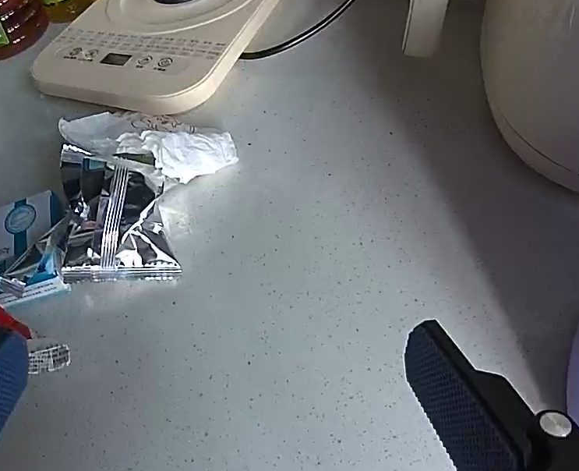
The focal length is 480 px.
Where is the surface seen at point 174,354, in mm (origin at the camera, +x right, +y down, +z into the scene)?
(-57, 61, 234)

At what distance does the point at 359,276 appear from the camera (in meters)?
0.253

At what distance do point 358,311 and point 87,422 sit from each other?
0.487ft

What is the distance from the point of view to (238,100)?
333 millimetres

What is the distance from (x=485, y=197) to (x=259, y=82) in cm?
18.2

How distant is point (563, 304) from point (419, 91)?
0.180m

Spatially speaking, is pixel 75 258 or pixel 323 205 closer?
pixel 75 258

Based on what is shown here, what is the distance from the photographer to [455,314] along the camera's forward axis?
0.237 m

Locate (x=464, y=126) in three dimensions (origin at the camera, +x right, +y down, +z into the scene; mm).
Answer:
(121, -71, 306)

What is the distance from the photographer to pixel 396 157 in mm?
295

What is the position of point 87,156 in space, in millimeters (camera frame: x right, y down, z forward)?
(-114, -44, 252)

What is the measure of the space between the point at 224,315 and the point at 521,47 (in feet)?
0.727

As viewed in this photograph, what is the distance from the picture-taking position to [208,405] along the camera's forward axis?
0.719 feet

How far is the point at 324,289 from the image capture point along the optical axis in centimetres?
25.0

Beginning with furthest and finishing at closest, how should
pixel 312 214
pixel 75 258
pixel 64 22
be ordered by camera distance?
pixel 64 22 > pixel 312 214 > pixel 75 258

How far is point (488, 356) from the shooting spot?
22.3cm

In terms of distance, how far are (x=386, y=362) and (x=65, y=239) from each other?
0.181 metres

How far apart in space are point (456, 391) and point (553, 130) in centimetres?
20.8

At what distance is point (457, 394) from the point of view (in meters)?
0.092

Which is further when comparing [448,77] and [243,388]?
[448,77]

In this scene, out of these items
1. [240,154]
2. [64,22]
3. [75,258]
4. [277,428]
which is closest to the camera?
[277,428]

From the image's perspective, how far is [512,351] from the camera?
0.223m

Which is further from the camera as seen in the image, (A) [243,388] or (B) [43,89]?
(B) [43,89]
